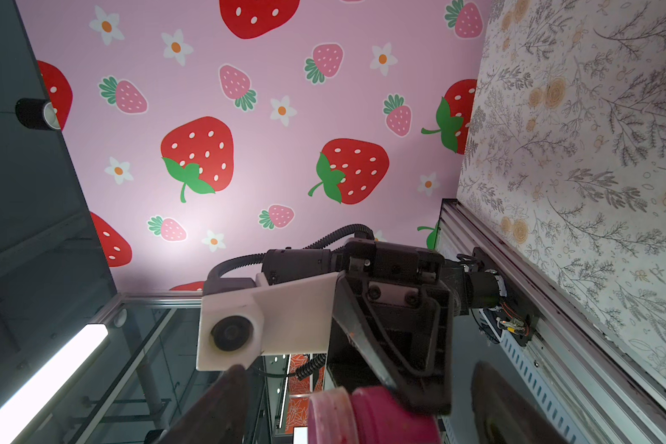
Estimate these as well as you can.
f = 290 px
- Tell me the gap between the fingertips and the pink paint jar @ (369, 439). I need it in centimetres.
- 1.5 cm
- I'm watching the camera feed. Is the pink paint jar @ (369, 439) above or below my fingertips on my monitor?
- below
